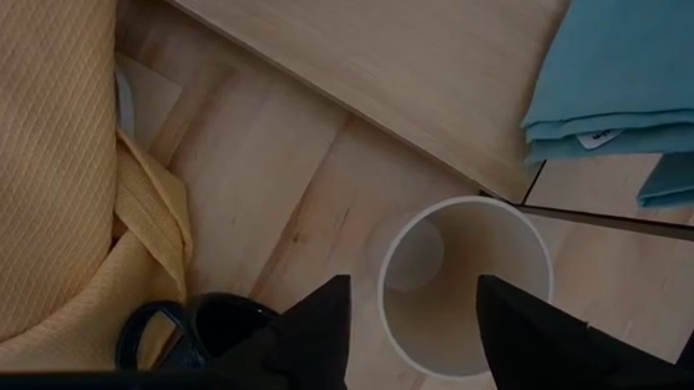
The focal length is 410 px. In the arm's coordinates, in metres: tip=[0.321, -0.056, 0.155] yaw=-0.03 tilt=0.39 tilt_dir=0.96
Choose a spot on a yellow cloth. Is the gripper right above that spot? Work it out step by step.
Yellow cloth: pixel (71, 180)
Where the gripper would land: (376, 271)
Error right in the picture ≈ -0.138 m
Error up in the picture ≈ 0.041 m
Picture right, in the arm's axes = (cos(yaw), sin(yaw)) = (cos(-0.03), sin(-0.03)) = (1.000, -0.030)
Picture up, in the arm's axes = (-sin(yaw), cos(yaw)) = (0.030, 1.000)
Move = error right * picture right + error up * picture up = -0.138 * (1.000, -0.030) + 0.041 * (0.030, 1.000) = (-0.137, 0.045) m
Goal = tip + move = (0.321, -0.056) + (-0.137, 0.045) = (0.184, -0.011) m
Distance to move = sqrt((-0.137)^2 + 0.045^2) = 0.144 m
Lined up (within 0.02 m)? 0.144 >= 0.02, so no
